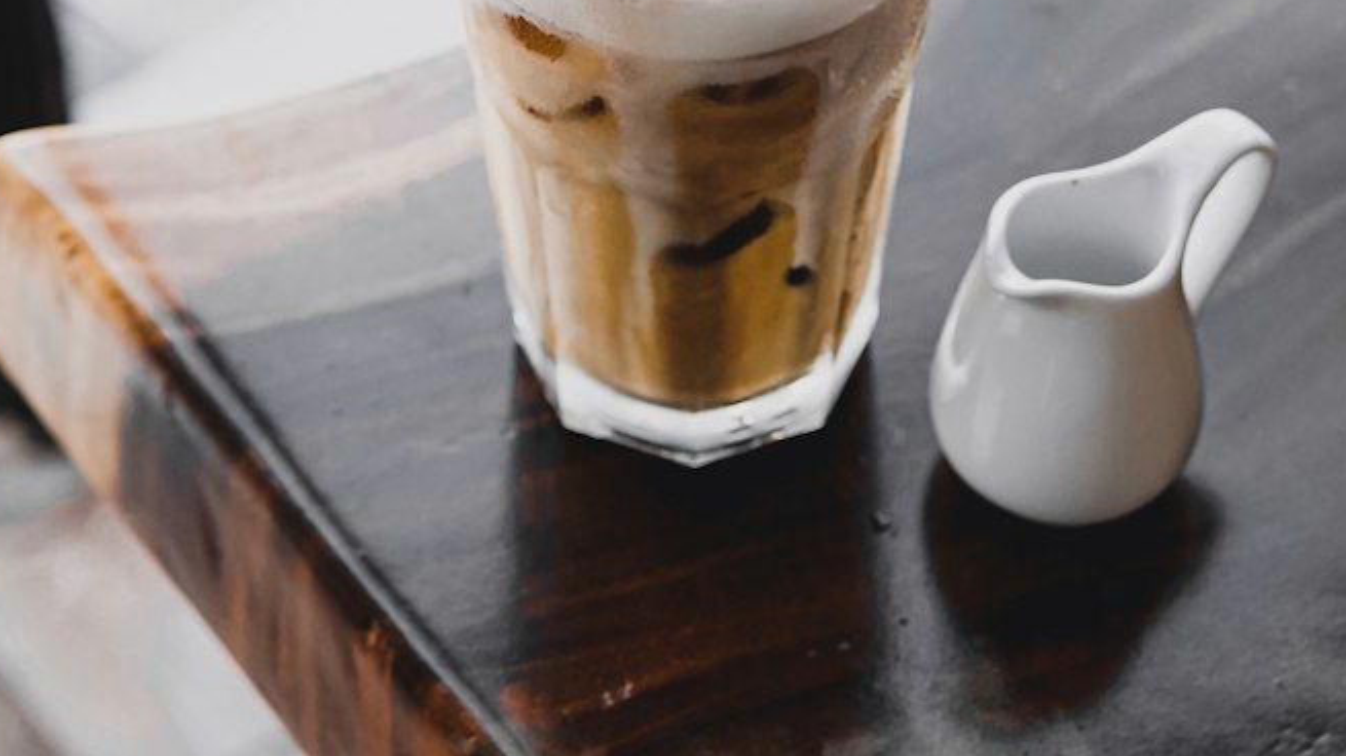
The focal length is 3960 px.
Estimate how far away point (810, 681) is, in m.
0.648
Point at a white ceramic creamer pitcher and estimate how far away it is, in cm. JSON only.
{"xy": [1096, 325], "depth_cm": 64.4}
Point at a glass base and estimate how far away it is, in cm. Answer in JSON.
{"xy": [712, 420], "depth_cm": 68.1}
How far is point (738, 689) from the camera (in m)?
0.647
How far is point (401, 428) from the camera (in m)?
0.687
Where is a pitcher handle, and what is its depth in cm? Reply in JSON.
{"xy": [1217, 192], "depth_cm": 66.7}
